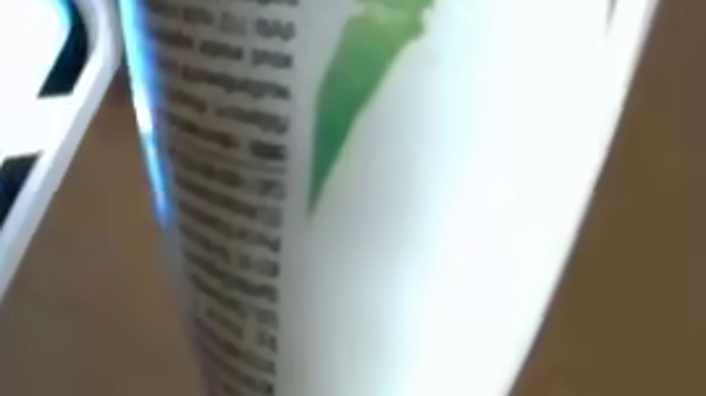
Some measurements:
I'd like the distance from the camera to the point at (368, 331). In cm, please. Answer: Roughly 6.4 cm.
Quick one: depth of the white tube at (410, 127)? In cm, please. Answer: Roughly 6.0 cm.
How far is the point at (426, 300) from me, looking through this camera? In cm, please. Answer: Roughly 6.4 cm.
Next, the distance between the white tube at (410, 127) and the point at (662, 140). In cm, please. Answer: Roughly 24.9 cm.
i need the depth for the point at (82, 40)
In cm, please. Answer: Roughly 20.5 cm.
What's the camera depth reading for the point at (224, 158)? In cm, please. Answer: Roughly 6.4 cm.
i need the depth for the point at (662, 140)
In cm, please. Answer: Roughly 28.8 cm.
